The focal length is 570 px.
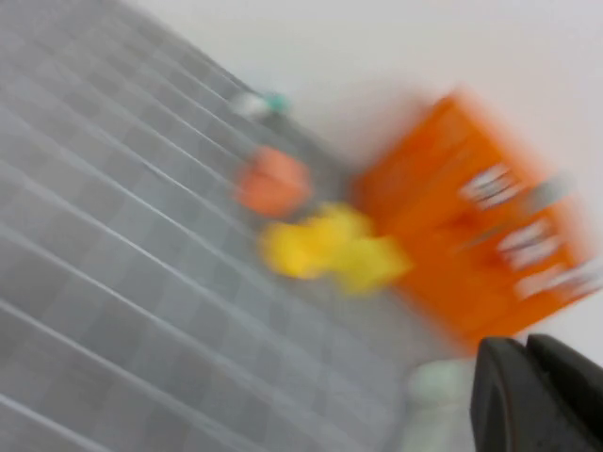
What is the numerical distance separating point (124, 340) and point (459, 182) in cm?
31.0

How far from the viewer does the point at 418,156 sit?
558 mm

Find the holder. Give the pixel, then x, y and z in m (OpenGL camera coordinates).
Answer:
[471,245], at (0.157, -0.011, -0.517)

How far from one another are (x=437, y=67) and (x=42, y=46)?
372mm

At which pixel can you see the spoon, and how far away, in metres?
(438, 386), 0.478 metres

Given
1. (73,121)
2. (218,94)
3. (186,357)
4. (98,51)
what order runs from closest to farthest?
1. (186,357)
2. (73,121)
3. (98,51)
4. (218,94)

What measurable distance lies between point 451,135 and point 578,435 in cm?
48.9

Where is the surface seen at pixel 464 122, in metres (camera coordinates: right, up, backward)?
(0.160, 0.107, -0.549)

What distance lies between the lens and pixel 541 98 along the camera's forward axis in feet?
1.954

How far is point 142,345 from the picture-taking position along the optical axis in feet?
1.002

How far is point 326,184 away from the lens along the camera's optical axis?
0.599 meters

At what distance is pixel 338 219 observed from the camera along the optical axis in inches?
18.36

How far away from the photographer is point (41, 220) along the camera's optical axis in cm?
31.8

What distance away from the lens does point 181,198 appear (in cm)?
41.5

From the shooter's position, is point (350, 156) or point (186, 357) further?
point (350, 156)

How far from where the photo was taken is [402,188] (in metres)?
0.535

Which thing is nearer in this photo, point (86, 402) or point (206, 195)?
point (86, 402)

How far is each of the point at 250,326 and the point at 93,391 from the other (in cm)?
12.3

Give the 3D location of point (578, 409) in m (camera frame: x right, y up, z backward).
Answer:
(0.044, -0.028, -0.090)
